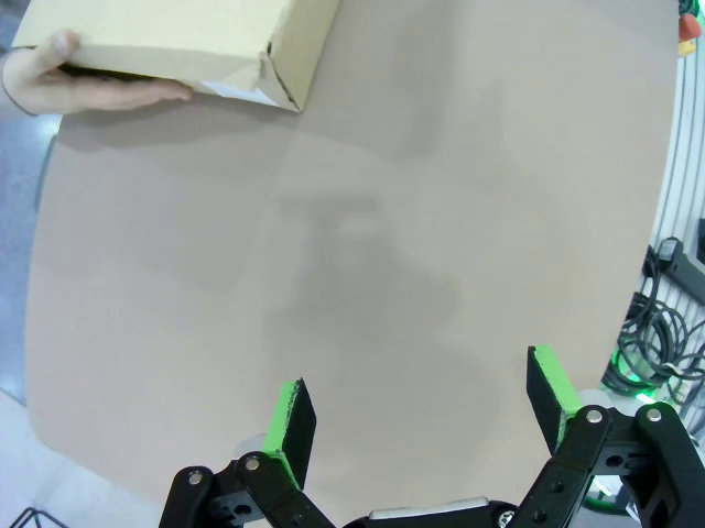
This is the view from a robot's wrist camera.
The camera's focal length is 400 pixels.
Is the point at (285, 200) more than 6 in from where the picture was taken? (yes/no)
yes
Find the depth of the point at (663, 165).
The z-distance from the camera to the point at (663, 165) is 12.6 in.
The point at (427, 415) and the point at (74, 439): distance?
distance from the point at (427, 415) to the point at (74, 439) is roughly 15.6 in
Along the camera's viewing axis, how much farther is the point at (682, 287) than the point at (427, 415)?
Measured from the camera, the point at (682, 287) sits behind the point at (427, 415) by 3.8 in.
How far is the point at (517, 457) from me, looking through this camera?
The scene depth at the point at (517, 457) is 14.3 in.
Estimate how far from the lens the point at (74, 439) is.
Relative to the camera, the point at (74, 439) sits at a depth of 13.8 in.
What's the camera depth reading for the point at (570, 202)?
The camera sees the point at (570, 202) at a depth of 12.8 in.
